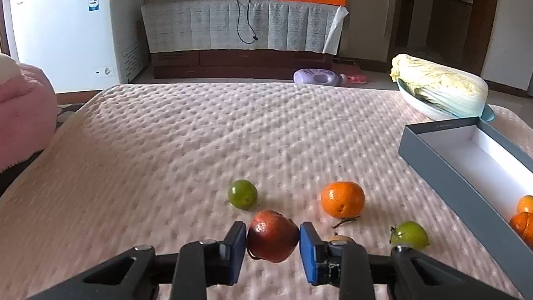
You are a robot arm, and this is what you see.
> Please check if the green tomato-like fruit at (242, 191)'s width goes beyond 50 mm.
Nope.
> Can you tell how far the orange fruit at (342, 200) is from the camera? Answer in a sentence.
The camera sees the orange fruit at (342, 200) at a depth of 248 mm.
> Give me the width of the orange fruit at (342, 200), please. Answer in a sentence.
For the orange fruit at (342, 200), the width is 40 mm.
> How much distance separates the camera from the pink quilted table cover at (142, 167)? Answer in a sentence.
The pink quilted table cover at (142, 167) sits 313 mm from the camera.
